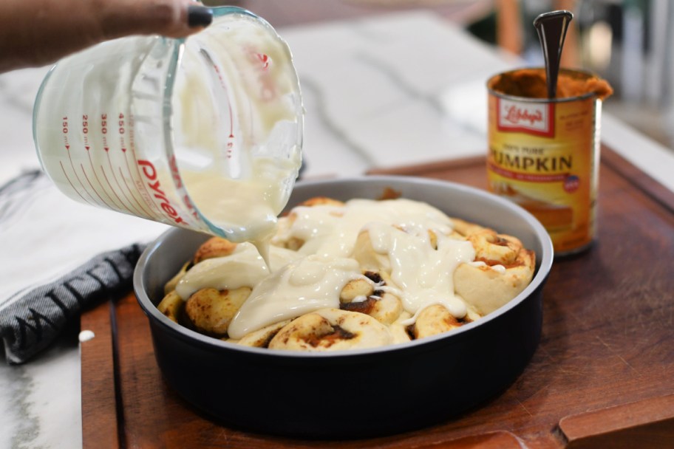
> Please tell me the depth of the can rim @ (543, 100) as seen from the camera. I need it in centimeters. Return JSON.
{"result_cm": 80.4}
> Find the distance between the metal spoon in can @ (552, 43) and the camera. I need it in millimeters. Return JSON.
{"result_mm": 800}
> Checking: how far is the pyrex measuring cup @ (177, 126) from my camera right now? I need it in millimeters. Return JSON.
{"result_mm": 758}
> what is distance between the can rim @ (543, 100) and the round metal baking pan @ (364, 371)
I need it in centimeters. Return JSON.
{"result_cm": 25.6}
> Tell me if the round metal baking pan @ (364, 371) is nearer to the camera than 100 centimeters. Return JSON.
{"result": true}
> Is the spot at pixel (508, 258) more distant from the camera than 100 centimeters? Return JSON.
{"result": false}
